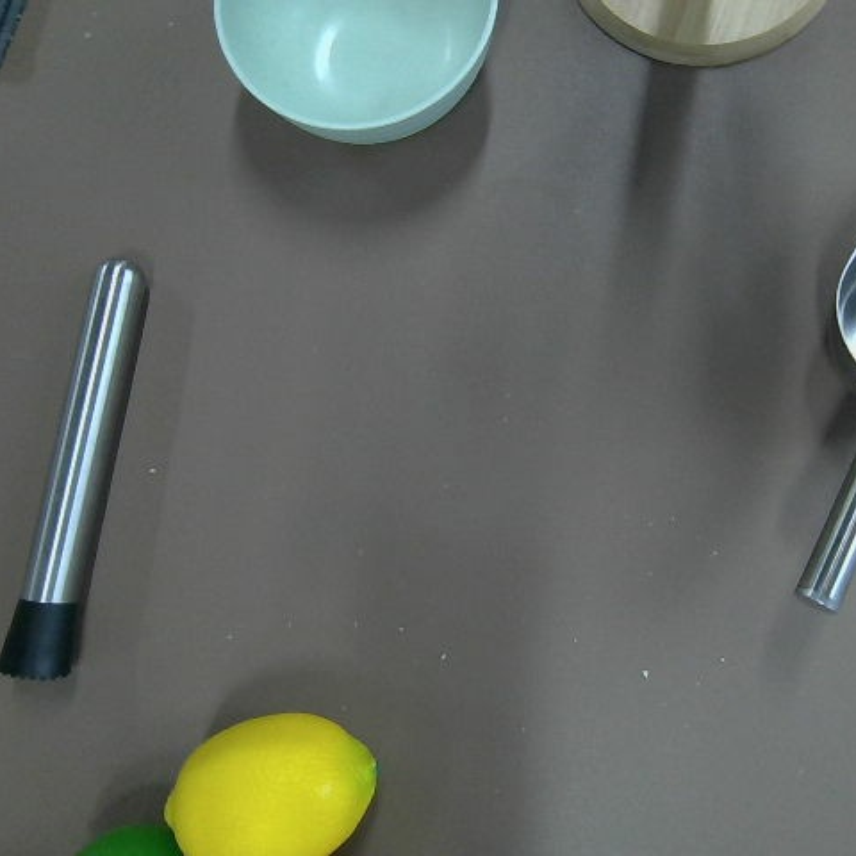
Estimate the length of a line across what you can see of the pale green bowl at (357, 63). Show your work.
Actual size: about 11.4 cm
Opposite edges: (232, 72), (478, 72)
Size in the image = 478 - 232 = 246 px
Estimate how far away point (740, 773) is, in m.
0.385
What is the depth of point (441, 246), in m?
0.426
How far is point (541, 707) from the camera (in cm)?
39.4
